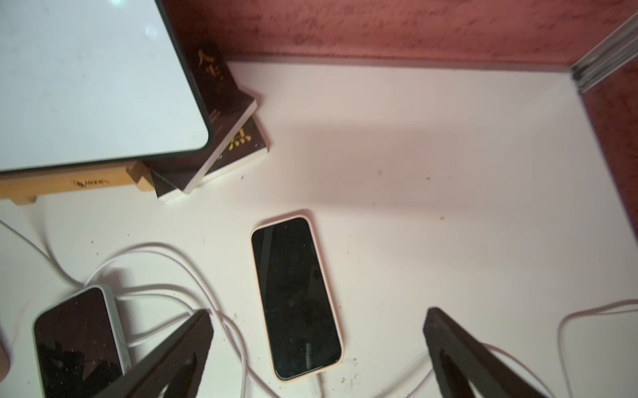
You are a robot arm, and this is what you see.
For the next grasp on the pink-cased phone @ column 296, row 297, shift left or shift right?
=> left
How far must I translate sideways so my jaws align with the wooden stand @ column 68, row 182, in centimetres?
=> left 27 centimetres
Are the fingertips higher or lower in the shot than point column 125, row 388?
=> higher
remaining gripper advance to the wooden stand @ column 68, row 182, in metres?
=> approx. 0.16 metres
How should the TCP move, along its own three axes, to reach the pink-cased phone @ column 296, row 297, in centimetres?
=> left 2 centimetres, then down 12 centimetres, then forward 11 centimetres
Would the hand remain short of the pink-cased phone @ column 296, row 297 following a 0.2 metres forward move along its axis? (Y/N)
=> N
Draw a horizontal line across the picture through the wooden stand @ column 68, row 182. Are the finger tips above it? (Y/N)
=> N
